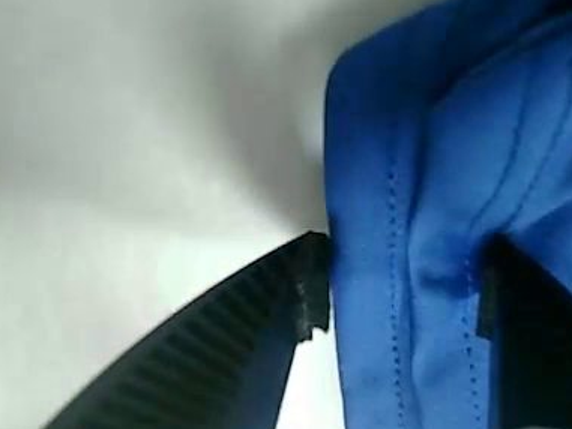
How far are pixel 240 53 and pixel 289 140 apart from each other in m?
0.017

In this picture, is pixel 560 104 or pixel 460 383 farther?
pixel 460 383

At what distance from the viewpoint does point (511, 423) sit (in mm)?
83

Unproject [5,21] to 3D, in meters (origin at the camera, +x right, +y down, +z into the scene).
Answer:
(-0.044, -0.031, 0.112)

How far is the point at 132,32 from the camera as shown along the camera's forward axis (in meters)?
0.109

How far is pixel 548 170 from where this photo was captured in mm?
107

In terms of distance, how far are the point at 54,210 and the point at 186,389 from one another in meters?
0.052

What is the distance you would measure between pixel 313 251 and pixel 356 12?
42 mm

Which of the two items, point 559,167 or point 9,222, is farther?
point 9,222

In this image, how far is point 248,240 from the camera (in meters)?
0.127

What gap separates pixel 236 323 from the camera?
4.17 inches

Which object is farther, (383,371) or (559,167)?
(383,371)

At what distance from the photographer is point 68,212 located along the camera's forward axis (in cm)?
13.0

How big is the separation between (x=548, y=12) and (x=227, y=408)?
7.2cm

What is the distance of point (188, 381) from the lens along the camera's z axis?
9.5 cm

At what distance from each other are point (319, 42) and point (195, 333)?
0.158 feet

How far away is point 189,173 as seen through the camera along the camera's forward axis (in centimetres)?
12.1

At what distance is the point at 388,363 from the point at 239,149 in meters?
0.051

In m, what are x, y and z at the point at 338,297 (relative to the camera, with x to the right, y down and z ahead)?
(0.010, 0.015, 0.126)

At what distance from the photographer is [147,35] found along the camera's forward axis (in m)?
0.109

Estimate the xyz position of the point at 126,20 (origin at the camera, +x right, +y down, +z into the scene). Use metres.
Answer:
(-0.025, -0.031, 0.108)
